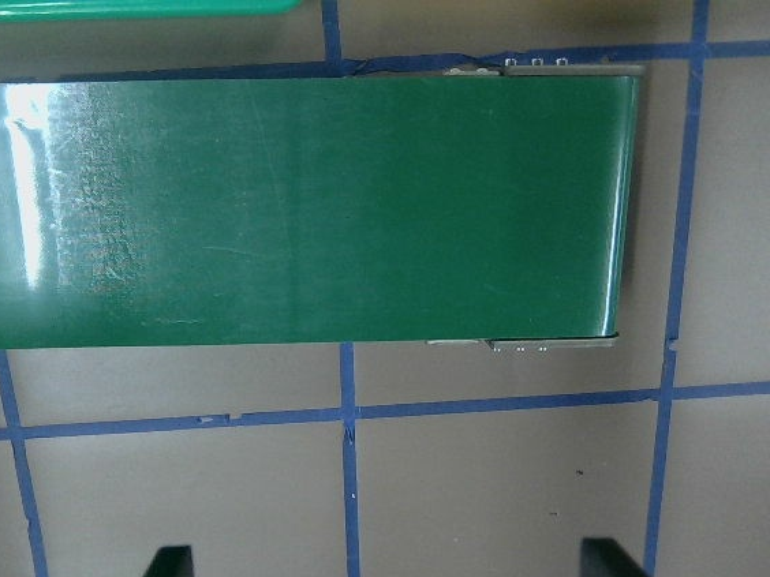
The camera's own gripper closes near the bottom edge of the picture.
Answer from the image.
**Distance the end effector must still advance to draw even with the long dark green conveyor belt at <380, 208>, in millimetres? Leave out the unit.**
216

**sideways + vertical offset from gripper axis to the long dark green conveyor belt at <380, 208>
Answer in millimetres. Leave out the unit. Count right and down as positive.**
[13, -103]

